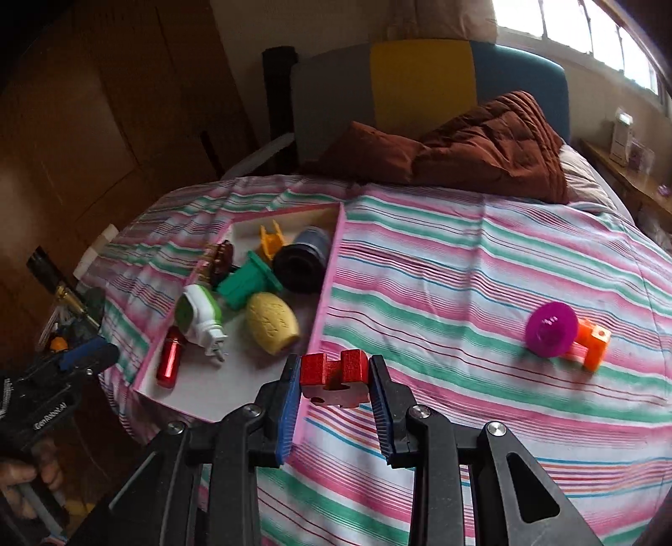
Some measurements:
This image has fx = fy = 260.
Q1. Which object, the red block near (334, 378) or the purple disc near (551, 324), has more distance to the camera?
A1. purple disc

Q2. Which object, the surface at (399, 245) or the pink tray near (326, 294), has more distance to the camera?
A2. surface at (399, 245)

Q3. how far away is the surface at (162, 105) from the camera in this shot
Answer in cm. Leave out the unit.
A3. 74.9

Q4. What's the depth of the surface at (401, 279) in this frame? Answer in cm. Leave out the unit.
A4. 26.9

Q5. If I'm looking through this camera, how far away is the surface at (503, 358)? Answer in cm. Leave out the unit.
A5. 18.9

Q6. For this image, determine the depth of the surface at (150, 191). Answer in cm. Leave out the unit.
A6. 86.4

